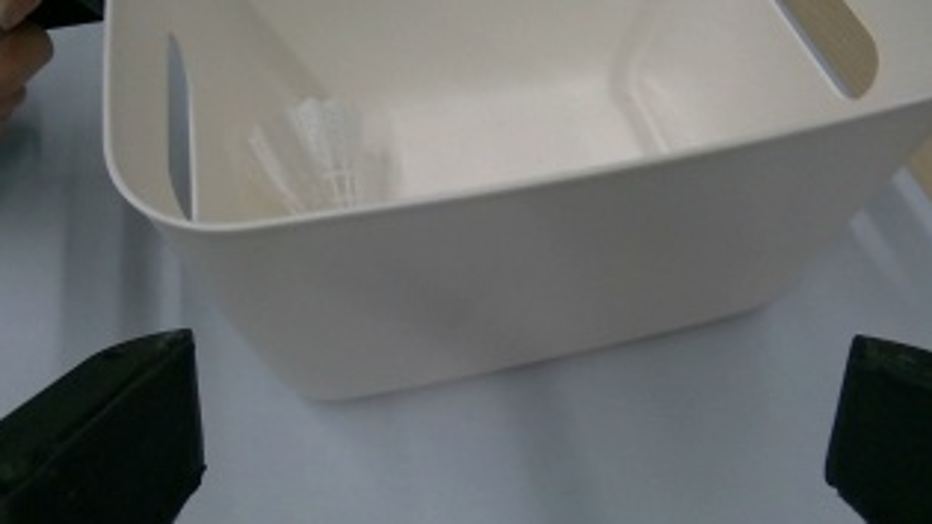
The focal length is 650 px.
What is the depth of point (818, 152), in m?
0.18
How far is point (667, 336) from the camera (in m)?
0.30
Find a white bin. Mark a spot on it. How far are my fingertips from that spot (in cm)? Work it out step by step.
Where the fingertips would meet: pixel (499, 339), depth ≈ 11.2 cm
White bin: pixel (605, 119), depth ≈ 35.6 cm
Ahead = object depth - fingertip depth = 35.6 - 11.2 = 24.4 cm
Right of the fingertips ≈ 7.8 cm
Down from the fingertips ≈ -10.7 cm
Straight-line distance = sqrt(ahead^2 + right^2 + down^2) = sqrt(24.4^2 + 7.8^2 + (-10.7)^2) = 27.8 cm
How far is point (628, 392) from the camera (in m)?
0.29
